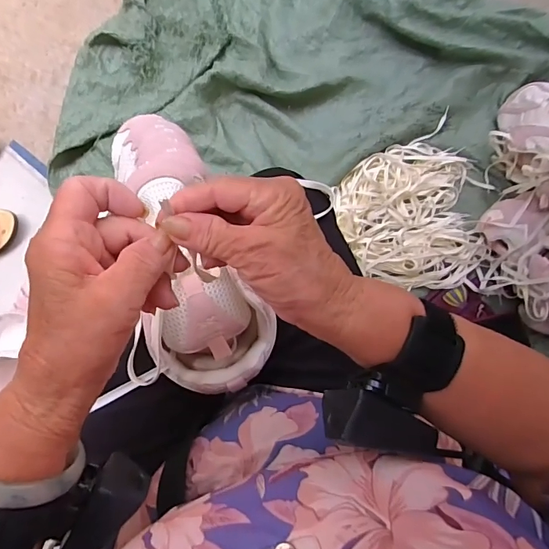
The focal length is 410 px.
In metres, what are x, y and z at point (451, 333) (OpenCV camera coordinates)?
(0.101, 0.034, 0.239)

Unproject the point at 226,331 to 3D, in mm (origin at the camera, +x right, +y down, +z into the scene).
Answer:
(-43, 50, 360)

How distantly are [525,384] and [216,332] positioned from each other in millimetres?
226

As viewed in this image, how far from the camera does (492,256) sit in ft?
2.678

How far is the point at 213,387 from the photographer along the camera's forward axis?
36.4 centimetres

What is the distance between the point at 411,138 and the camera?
859 millimetres

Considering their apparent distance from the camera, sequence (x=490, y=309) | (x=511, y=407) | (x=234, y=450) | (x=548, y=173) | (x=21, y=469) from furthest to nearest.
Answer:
(x=490, y=309) > (x=548, y=173) > (x=234, y=450) > (x=511, y=407) > (x=21, y=469)

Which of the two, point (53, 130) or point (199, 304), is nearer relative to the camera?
point (199, 304)

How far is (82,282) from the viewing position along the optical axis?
20.3 cm

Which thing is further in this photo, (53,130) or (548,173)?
(53,130)

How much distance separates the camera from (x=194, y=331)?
35.5cm

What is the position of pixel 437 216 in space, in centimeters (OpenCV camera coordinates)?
(34.0, -12.1, 86.8)

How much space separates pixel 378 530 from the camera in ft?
0.713

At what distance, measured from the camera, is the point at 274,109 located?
84.7 cm

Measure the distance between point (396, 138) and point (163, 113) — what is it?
476mm

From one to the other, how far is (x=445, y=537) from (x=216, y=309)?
22.7 cm

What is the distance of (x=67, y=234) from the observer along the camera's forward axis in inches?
7.99

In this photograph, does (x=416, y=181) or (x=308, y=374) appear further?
(x=416, y=181)

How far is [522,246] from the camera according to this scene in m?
0.758

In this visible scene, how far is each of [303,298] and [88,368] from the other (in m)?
0.113

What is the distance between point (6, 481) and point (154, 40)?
883 mm

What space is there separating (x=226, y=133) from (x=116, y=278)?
723 mm

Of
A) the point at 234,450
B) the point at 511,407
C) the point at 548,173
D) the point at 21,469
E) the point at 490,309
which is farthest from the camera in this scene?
the point at 490,309
